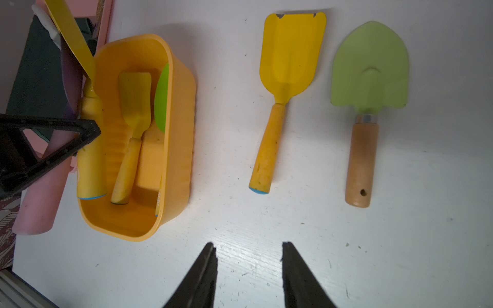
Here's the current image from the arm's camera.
The gripper lines up with the big yellow shovel at [288, 66] by moving to the right.
Relative to the small yellow shovel at [132, 112], the big yellow shovel at [288, 66] is on the right in the image.
toward the small yellow shovel at [132, 112], the camera-relative depth direction for the pale green shovel at [369, 77]: farther
From the jaws, the pale green shovel at [369, 77] is off to the right as seen in the photo.
For the big yellow shovel at [288, 66] to get to the bright green blade, it must be dragged across the image to the left.
